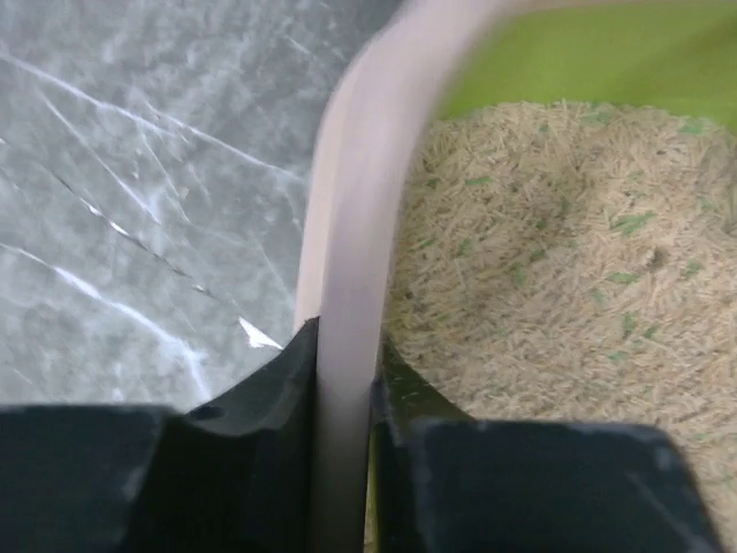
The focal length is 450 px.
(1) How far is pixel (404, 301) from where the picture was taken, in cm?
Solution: Roughly 22.5 centimetres.
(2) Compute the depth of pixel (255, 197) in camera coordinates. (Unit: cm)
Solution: Somewhere near 24.3 centimetres.
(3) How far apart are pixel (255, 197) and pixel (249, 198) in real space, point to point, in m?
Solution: About 0.003 metres, straight-line.
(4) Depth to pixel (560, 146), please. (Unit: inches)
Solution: Pixel (560, 146) sits about 8.2 inches away.
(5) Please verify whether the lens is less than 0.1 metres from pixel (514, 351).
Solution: No
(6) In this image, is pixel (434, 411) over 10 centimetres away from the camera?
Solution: No
